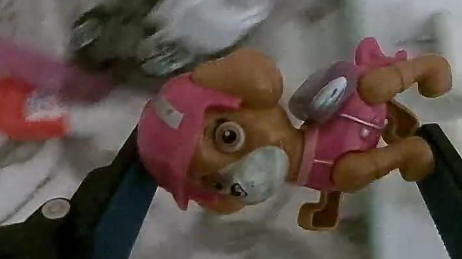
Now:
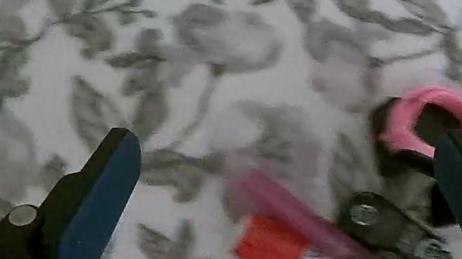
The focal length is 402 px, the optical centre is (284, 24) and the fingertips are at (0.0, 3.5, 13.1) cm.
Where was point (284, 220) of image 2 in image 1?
[12, 76]
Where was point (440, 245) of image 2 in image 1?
[166, 36]
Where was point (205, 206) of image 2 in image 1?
out of view
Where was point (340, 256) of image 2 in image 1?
[68, 88]
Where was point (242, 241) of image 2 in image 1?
out of view
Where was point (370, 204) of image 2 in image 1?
[84, 22]
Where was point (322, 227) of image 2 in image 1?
[50, 67]
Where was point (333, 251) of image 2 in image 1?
[55, 86]
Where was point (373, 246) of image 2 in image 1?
[104, 64]
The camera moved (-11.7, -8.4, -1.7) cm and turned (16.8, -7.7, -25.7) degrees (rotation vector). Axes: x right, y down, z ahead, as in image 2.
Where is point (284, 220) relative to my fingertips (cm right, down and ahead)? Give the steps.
Same point in image 1: (12, 76)
Lens distortion: too large to triangulate
Depth ≈ 18.6 cm
Right of the camera ≈ 0.0 cm
Down from the camera ≈ 9.9 cm
From the fingertips = (right, down, depth) − fingertips = (0.0, 9.9, 18.6) − (0.0, 3.5, 13.1) = (0.0, 6.4, 5.5) cm
Between the fingers? no
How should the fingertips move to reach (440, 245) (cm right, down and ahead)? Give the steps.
Same point in image 1: (166, 36)
Lens distortion: too large to triangulate
Depth ≈ 18.0 cm
Right of the camera ≈ 8.3 cm
Down from the camera ≈ 11.9 cm
From the fingertips = (right, down, depth) − fingertips = (8.3, 11.9, 18.0) − (0.0, 3.5, 13.1) = (8.3, 8.4, 4.9) cm
Between the fingers? no
